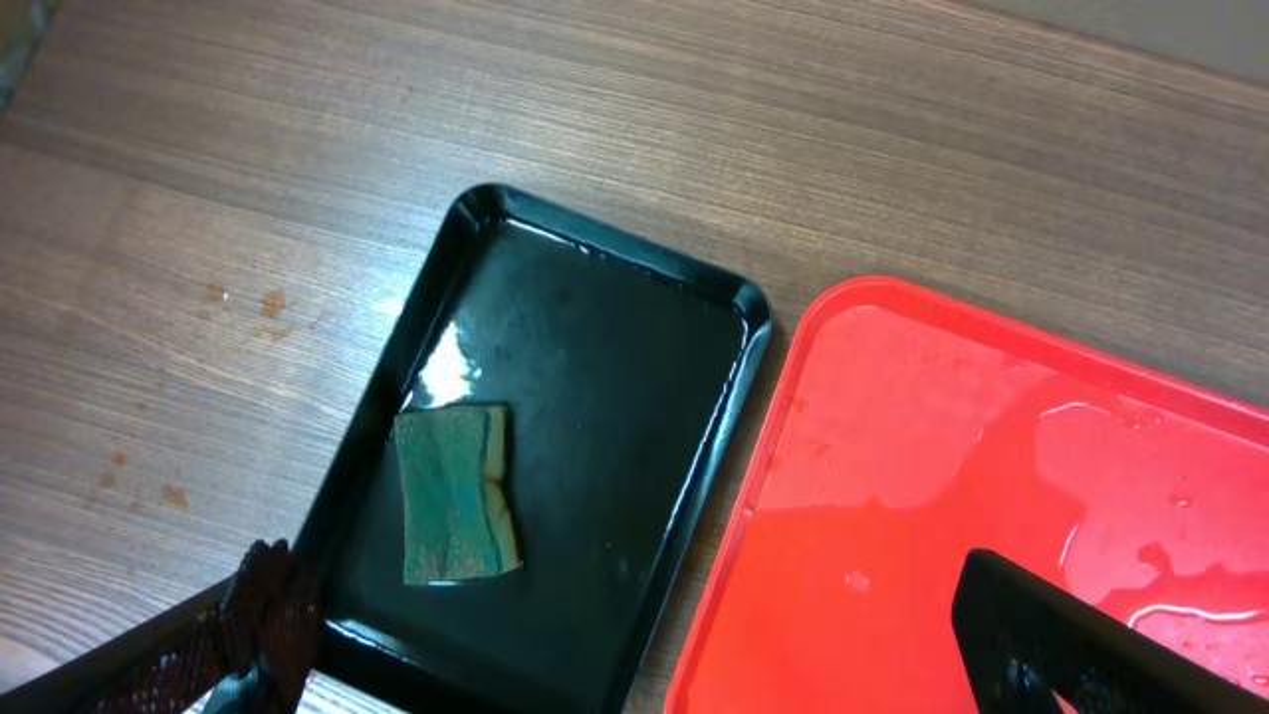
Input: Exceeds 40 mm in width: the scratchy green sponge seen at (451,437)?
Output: yes
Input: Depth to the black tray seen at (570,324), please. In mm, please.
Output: ~377 mm
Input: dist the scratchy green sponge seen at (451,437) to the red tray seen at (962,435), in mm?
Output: ~289 mm
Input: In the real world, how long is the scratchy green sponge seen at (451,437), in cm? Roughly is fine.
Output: ~9 cm
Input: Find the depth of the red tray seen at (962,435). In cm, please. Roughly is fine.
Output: ~36 cm
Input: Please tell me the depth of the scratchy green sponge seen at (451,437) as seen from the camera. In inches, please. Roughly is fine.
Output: ~14 in
